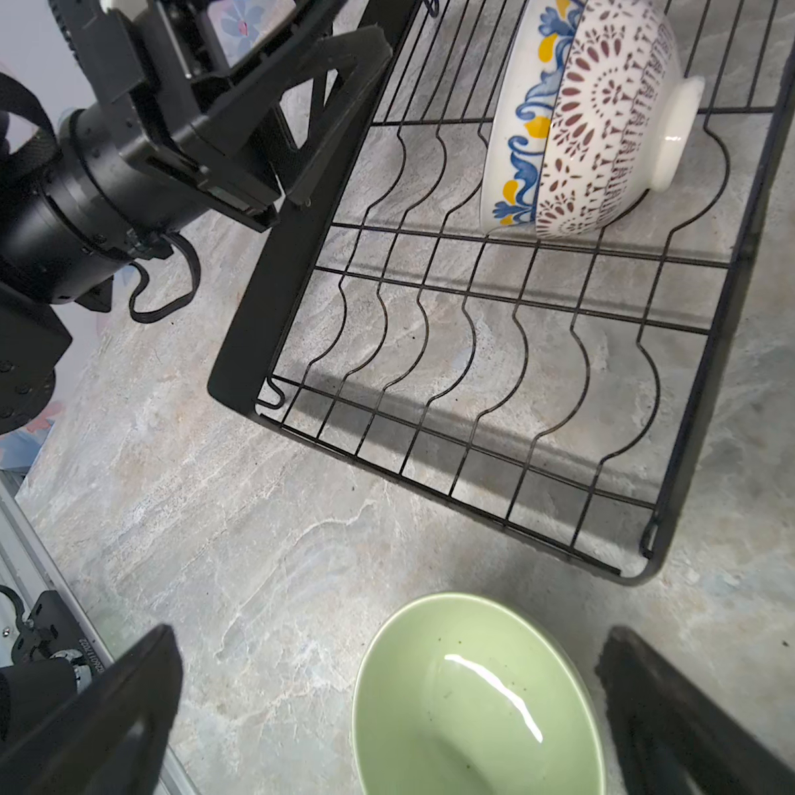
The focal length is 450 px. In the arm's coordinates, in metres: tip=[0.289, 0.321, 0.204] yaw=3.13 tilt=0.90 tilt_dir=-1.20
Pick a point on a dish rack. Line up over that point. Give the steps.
Dish rack: at (505, 368)
Where the gripper would land: (538, 603)
Gap right in the image ~ -0.008 m
Gap up in the image ~ 0.133 m
Image right, in the arm's axes = (cos(yaw), sin(yaw)) = (cos(3.13), sin(3.13)) = (-1.000, 0.012)
Image up, in the arm's axes = (-sin(yaw), cos(yaw)) = (-0.012, -1.000)
Move = gap right * image right + gap up * image up = -0.008 * (-1.000, 0.012) + 0.133 * (-0.012, -1.000) = (0.006, -0.133) m
New position = tip + move = (0.289, 0.321) + (0.006, -0.133) = (0.295, 0.188) m
Distance to move = sqrt(0.006**2 + (-0.133)**2) = 0.133 m
Already lined up (within 0.02 m)? 0.133 >= 0.02, so no
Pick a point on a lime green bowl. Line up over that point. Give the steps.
Lime green bowl: at (474, 716)
Where the gripper would land: (538, 603)
Gap right in the image ~ -0.042 m
Gap up in the image ~ -0.057 m
Image right, in the arm's axes = (cos(yaw), sin(yaw)) = (cos(3.13), sin(3.13)) = (-1.000, 0.012)
Image up, in the arm's axes = (-sin(yaw), cos(yaw)) = (-0.012, -1.000)
Move = gap right * image right + gap up * image up = -0.042 * (-1.000, 0.012) + (-0.057) * (-0.012, -1.000) = (0.043, 0.056) m
New position = tip + move = (0.289, 0.321) + (0.043, 0.056) = (0.332, 0.377) m
Distance to move = sqrt(0.043**2 + 0.056**2) = 0.071 m
Already lined up (within 0.02 m)? 0.071 >= 0.02, so no
